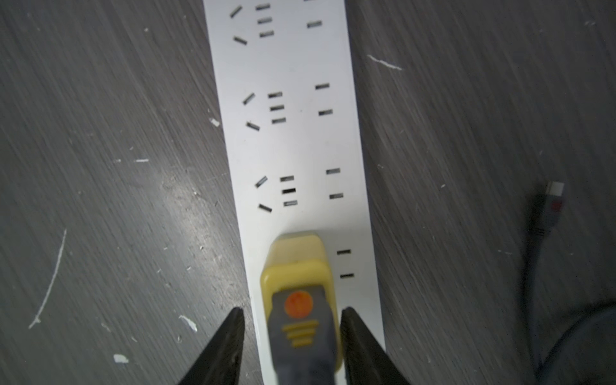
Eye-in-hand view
Pixel (414, 117) lies at roughly 5.4 inches from the camera.
Checking the yellow charger at (296, 263) against pixel (50, 264), the farther from the camera turns out to be pixel (50, 264).
Comparing pixel (230, 327) with pixel (167, 81), the nearer to the camera is pixel (230, 327).
Of the two, the grey plug at (301, 330) and pixel (268, 104), the one nearest the camera is the grey plug at (301, 330).
